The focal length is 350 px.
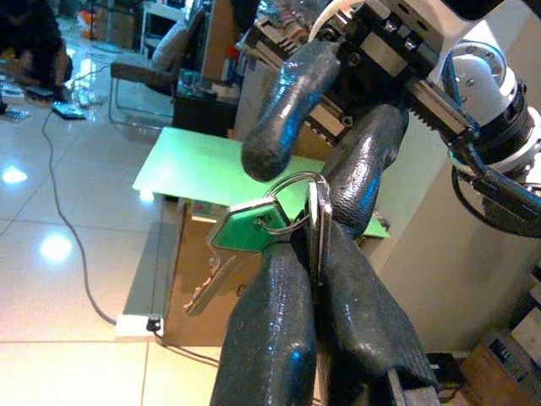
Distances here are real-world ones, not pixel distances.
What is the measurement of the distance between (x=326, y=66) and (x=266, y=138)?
0.149ft

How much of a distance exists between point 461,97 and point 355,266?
21.0 centimetres

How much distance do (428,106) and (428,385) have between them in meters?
0.119

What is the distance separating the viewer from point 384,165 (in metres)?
0.117

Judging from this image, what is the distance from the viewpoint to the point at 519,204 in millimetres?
165

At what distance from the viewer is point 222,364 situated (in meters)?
0.063

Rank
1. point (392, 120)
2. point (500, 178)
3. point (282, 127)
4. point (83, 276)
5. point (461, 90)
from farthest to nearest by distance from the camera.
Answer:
point (83, 276) → point (461, 90) → point (500, 178) → point (392, 120) → point (282, 127)

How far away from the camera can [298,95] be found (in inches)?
4.11

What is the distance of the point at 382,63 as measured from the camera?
0.139 m

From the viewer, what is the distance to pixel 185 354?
3.203ft

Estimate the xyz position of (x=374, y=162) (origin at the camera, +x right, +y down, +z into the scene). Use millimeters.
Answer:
(32, -13, 111)

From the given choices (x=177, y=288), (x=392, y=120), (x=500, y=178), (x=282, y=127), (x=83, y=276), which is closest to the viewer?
(x=282, y=127)

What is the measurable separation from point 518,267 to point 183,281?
0.928 meters

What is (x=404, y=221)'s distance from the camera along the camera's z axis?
87.1cm

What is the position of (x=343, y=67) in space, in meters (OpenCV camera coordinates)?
(0.029, -0.056, 0.143)

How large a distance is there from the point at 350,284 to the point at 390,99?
0.104 meters

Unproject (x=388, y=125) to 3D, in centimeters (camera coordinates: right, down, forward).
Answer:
(4.2, -2.8, 12.7)

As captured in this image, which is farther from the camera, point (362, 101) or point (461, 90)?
point (461, 90)

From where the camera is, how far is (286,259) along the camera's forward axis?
0.256ft

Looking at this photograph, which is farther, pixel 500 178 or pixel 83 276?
pixel 83 276

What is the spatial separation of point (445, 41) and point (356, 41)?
1.45 inches

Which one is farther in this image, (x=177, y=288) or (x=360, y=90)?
(x=177, y=288)

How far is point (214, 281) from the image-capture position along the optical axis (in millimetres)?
119
